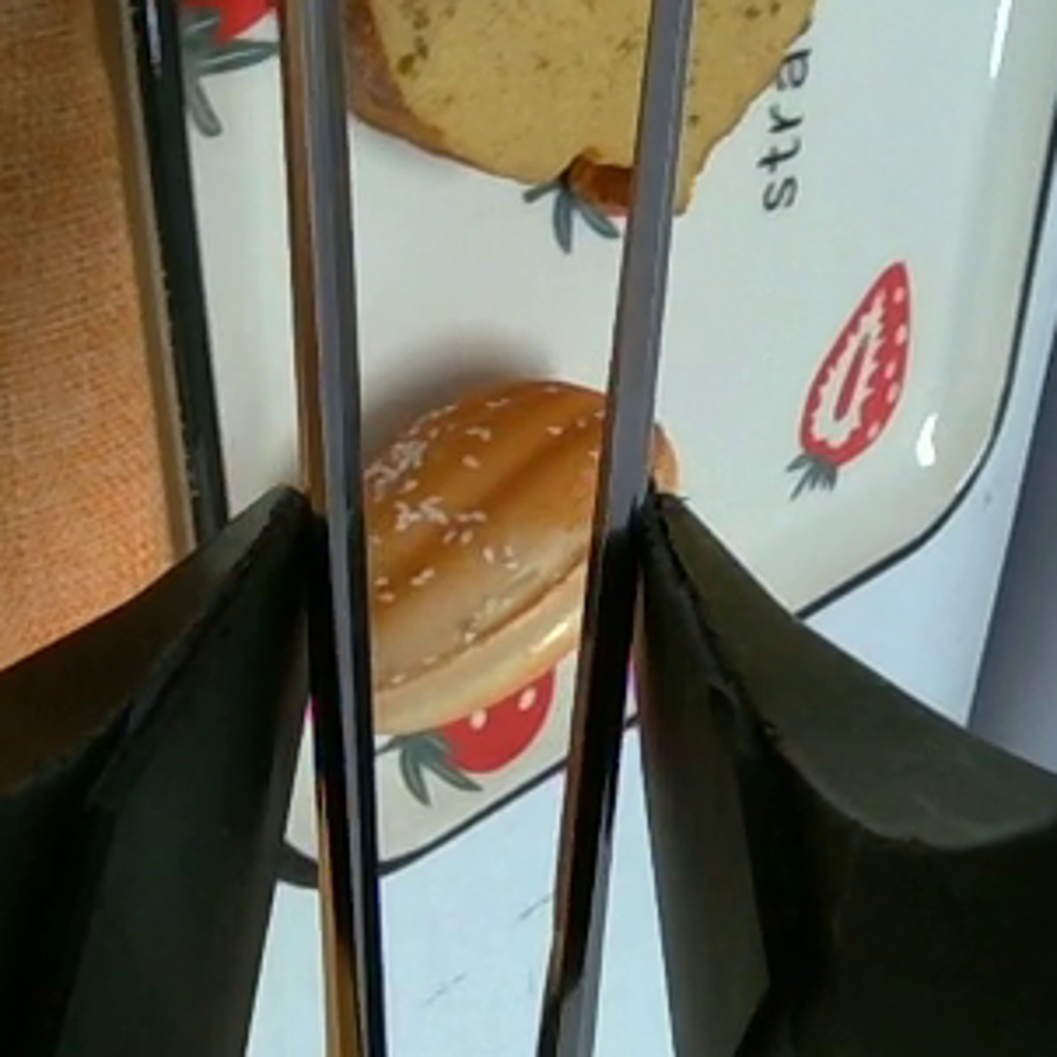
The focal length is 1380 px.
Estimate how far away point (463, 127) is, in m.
0.224
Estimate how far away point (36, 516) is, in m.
0.211
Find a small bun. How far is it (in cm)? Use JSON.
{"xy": [484, 491], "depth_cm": 24.6}
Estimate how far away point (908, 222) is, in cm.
36.7
